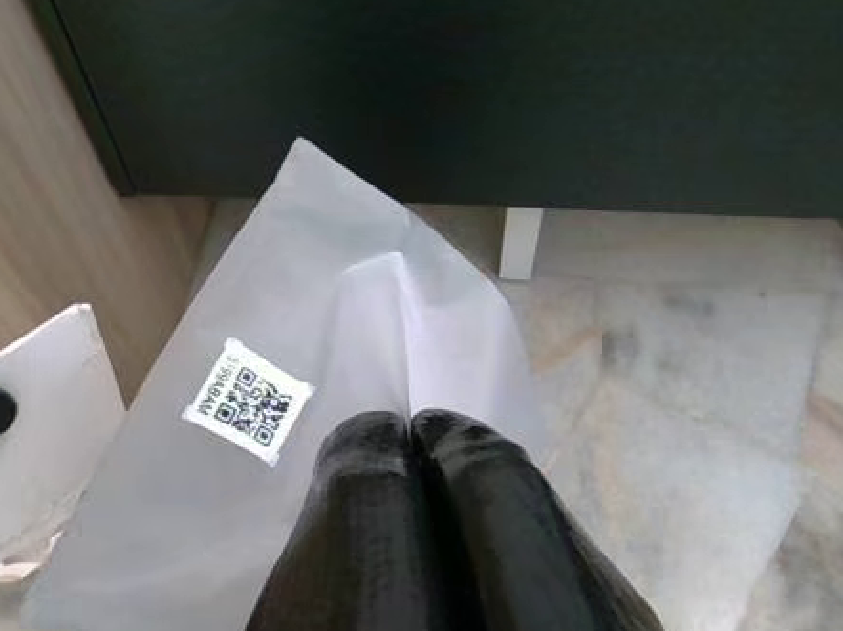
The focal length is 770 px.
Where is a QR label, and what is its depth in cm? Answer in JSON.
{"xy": [247, 400], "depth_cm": 12.3}
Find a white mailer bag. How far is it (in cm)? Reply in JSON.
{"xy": [201, 542], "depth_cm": 11.6}
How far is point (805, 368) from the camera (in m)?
0.821
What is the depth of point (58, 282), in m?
0.669
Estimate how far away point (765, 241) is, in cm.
89.6
